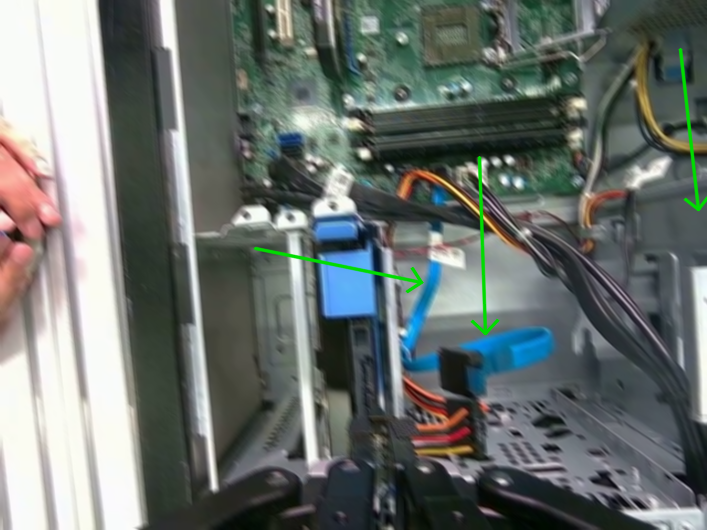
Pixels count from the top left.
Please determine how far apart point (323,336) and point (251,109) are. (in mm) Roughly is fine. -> 207
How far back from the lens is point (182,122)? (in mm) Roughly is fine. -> 171
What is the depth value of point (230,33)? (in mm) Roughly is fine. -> 320
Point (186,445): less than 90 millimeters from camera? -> nope
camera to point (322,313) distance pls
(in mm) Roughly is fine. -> 183
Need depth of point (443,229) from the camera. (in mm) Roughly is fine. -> 275
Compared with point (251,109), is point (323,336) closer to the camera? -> yep
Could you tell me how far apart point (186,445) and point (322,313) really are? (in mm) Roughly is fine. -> 73
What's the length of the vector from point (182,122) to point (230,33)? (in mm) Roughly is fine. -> 190
